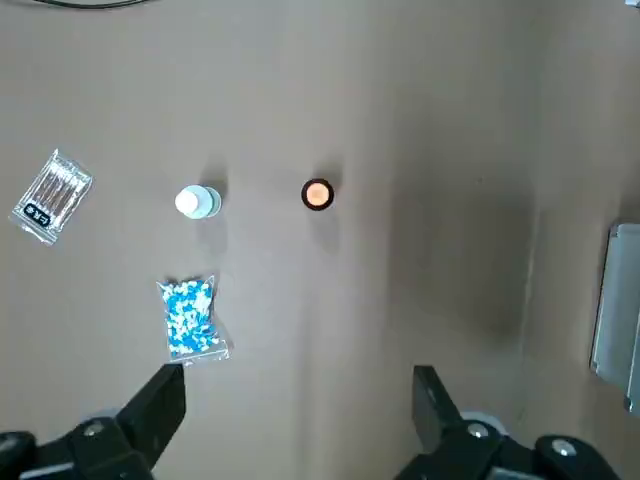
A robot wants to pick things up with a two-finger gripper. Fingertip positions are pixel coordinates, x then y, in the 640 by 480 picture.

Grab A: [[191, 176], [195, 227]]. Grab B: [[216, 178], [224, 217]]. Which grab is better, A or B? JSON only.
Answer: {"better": "A", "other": "misses"}

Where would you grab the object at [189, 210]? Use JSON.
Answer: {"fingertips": [[175, 218], [216, 186]]}

